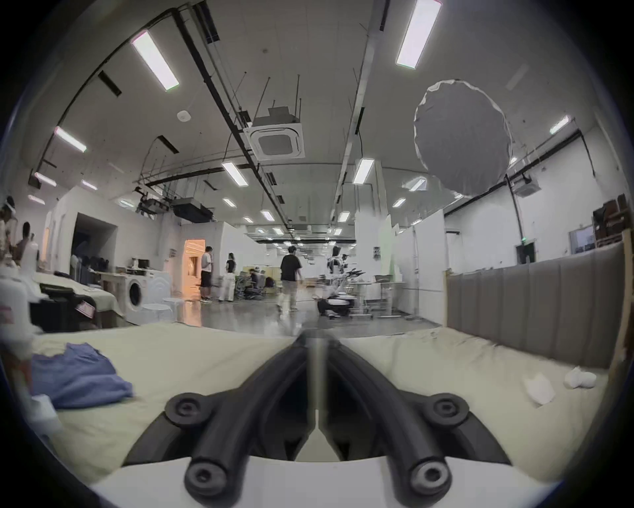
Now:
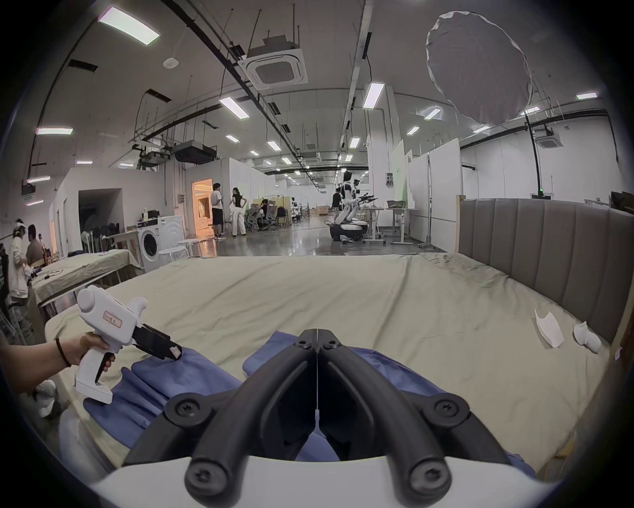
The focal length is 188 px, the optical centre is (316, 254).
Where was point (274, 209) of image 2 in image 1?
[263, 279]
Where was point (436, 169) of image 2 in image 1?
[421, 241]
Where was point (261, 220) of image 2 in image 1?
[249, 288]
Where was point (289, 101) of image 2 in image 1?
[285, 172]
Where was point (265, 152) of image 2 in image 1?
[258, 221]
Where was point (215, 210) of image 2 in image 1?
[204, 273]
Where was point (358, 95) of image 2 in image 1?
[349, 170]
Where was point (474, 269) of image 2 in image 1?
[462, 344]
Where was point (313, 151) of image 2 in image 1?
[304, 223]
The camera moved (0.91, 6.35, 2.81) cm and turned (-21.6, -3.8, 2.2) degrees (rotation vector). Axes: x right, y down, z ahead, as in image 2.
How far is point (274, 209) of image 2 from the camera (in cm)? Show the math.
Same point in image 1: (263, 279)
Lens distortion: small
Without the rotation = (263, 279) rotated by (21.6, 3.8, -2.2) degrees = (275, 209)
Shift in x = 275 - 274 = 1 px, too small to triangulate
Estimated depth ~ 721.1 cm
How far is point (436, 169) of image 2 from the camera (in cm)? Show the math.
Same point in image 1: (421, 241)
Lens distortion: too large to triangulate
Estimated depth ~ 261.7 cm
